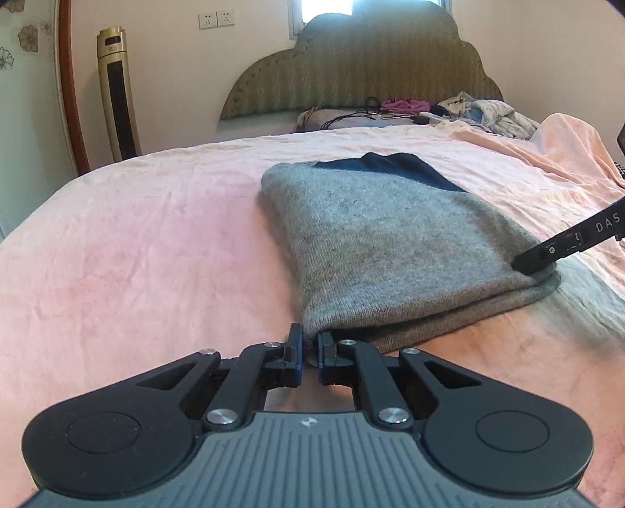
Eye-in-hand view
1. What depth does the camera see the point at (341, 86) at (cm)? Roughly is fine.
about 133 cm
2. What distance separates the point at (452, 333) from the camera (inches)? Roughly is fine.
about 6 in
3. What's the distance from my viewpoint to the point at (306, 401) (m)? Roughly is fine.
about 0.13 m
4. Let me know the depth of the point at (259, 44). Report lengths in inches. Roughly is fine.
about 44 in
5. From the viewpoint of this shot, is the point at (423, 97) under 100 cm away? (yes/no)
no
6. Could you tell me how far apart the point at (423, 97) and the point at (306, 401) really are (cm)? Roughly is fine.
about 187 cm
